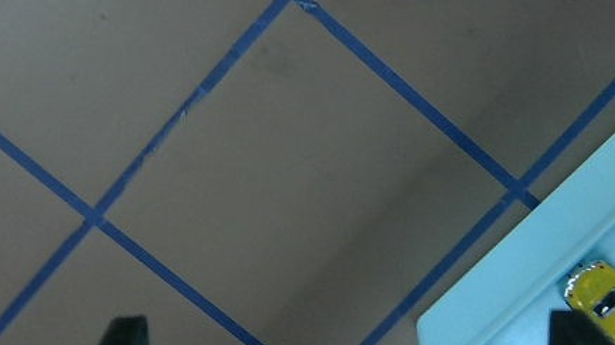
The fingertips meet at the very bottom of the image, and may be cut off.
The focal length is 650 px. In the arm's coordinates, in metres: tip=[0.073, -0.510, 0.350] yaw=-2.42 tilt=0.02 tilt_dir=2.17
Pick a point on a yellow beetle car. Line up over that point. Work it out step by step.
Yellow beetle car: pixel (598, 291)
Going straight down, the gripper lands at: (313, 113)
Gap right in the image ≈ 0.217 m
Gap up in the image ≈ -0.140 m
Image right, in the arm's axes = (cos(yaw), sin(yaw)) = (cos(-2.42), sin(-2.42)) = (-0.751, -0.661)
Image up, in the arm's axes = (-sin(yaw), cos(yaw)) = (0.661, -0.751)
Move = gap right · image right + gap up · image up = 0.217 · (-0.751, -0.661) + (-0.140) · (0.661, -0.751) = (-0.256, -0.038) m
Target = tip + move = (0.073, -0.510) + (-0.256, -0.038) = (-0.183, -0.548) m
Distance to move = √((-0.256)² + (-0.038)²) = 0.259 m
Lined up to begin with (within 0.02 m)? 0.259 ≥ 0.02, so no
